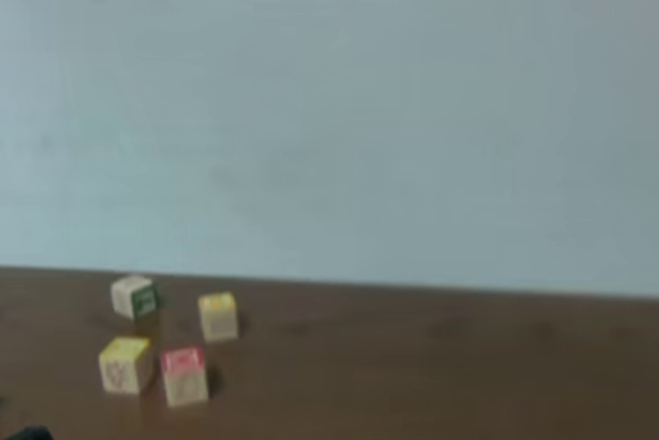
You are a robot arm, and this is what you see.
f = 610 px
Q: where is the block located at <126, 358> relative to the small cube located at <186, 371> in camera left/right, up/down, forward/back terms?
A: left: 0.049 m, then up: 0.007 m, then forward: 0.012 m
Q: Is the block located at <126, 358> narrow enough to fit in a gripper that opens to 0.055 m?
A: yes
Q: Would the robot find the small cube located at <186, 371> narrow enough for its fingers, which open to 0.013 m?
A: no
